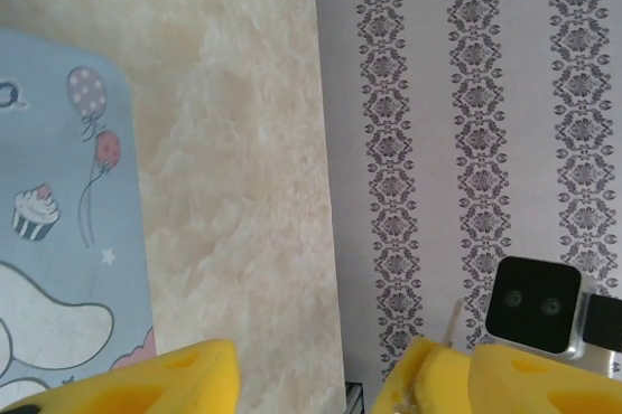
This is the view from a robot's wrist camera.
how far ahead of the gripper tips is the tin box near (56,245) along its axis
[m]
0.043 meters
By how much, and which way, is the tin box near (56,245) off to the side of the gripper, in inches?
left: 3.6 inches
